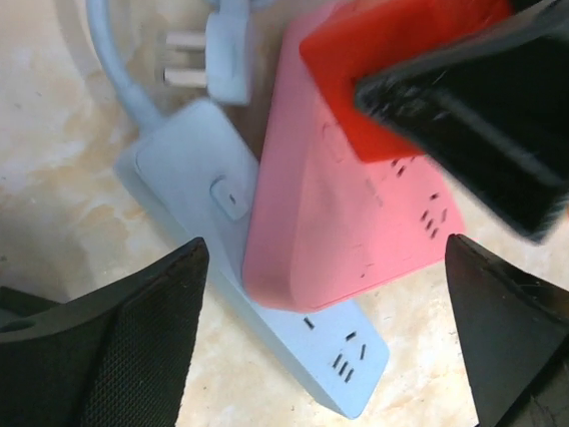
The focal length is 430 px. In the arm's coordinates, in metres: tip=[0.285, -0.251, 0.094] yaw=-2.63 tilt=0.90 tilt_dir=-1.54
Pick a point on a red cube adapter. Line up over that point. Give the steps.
Red cube adapter: at (442, 1)
Going straight down, the gripper lands at: (302, 234)
Offset right in the picture ≈ 0.033 m
Offset up in the picture ≈ 0.083 m
Picture right, in the arm's axes = (cos(yaw), sin(yaw)) = (cos(-2.63), sin(-2.63)) = (-0.872, -0.490)
Picture up, in the arm's axes = (-sin(yaw), cos(yaw)) = (0.490, -0.872)
Move = offset right × picture right + offset up × picture up = 0.033 × (-0.872, -0.490) + 0.083 × (0.490, -0.872) = (0.012, -0.089) m
Target = tip + move = (0.285, -0.251) + (0.012, -0.089) = (0.297, -0.340) m
Distance to move = √(0.012² + (-0.089)²) = 0.090 m
Lined up before the move (within 0.02 m)? 0.090 ≥ 0.02, so no
